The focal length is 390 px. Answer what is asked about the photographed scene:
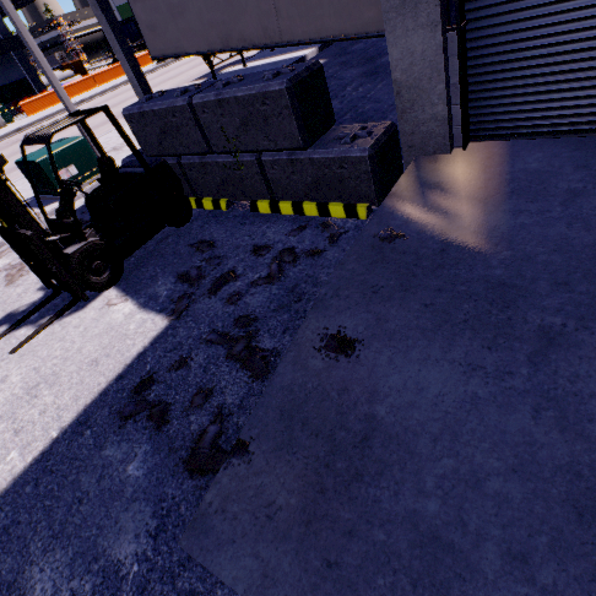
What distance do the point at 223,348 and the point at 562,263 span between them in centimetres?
336

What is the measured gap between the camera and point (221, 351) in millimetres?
4340

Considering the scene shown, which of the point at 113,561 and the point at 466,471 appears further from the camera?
the point at 113,561

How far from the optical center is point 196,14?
49.2 ft

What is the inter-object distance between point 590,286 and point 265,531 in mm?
3046

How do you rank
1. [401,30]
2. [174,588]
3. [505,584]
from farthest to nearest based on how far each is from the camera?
[401,30], [174,588], [505,584]

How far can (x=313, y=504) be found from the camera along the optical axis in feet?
9.24

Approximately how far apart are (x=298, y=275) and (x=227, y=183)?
2998mm

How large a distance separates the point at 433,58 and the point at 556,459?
447 cm

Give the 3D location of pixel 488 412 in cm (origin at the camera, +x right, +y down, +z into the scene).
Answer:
(131, 77, 273)

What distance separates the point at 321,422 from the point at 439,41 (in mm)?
4478

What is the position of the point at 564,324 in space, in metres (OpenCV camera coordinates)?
(1.98, 0.18, 2.89)

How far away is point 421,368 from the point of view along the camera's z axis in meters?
3.11

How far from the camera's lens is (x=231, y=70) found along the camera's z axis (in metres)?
18.7

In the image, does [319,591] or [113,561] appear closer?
[319,591]

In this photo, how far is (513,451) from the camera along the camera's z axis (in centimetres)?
254

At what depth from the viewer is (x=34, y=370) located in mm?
5090

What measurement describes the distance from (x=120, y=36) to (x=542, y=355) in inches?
350

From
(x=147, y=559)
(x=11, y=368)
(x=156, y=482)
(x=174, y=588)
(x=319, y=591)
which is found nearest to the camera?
(x=319, y=591)

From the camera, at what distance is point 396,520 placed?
257 centimetres

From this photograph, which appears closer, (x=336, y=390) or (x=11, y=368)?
(x=336, y=390)

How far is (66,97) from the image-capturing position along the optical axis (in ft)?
32.4

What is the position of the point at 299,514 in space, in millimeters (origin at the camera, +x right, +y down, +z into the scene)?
(19, 1455, 2810)
